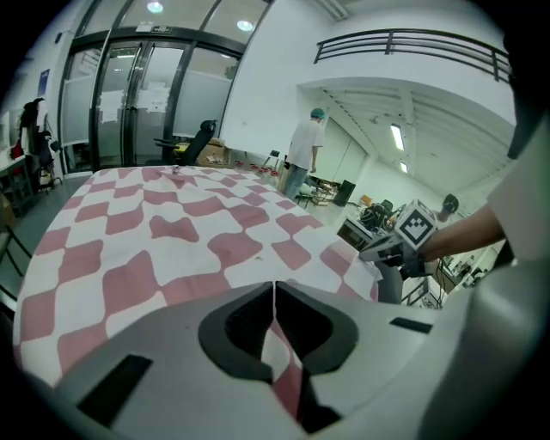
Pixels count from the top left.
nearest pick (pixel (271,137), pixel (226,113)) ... pixel (226,113)
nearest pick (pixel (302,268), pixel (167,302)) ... pixel (167,302)
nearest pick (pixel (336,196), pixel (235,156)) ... pixel (235,156)
